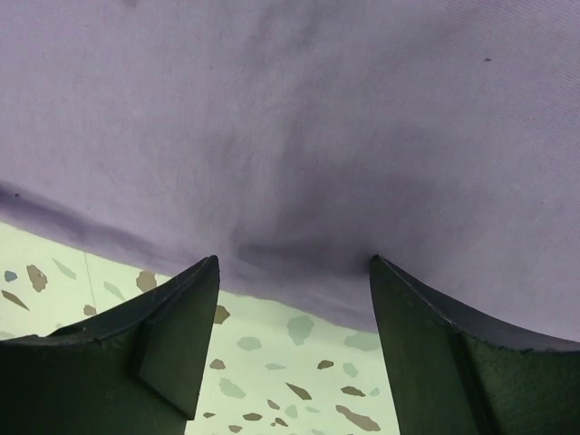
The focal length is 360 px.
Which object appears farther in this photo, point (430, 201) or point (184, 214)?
point (184, 214)

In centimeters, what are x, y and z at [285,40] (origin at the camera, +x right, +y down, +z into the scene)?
(-0.4, -5.9, 11.4)

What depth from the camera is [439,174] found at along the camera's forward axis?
0.126 m

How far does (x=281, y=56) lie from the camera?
0.116 m

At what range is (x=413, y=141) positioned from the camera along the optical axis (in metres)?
0.122

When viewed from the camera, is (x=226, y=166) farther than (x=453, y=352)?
Yes

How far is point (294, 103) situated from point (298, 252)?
6.3 cm

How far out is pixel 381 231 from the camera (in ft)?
0.467

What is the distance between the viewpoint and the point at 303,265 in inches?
6.25

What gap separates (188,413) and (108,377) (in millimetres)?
55

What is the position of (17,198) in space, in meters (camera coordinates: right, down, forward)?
(-0.136, -0.012, 0.172)

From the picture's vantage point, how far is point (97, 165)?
0.500 feet

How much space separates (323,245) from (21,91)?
0.137 metres

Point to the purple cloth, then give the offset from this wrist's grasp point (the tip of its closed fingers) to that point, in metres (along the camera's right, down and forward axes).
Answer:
[299, 127], offset (0.002, -0.052, -0.022)

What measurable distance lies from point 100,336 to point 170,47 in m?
0.098

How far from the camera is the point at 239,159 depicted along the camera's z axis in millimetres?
138

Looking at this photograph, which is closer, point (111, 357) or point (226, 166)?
point (111, 357)

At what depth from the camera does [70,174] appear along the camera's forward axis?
0.158 m
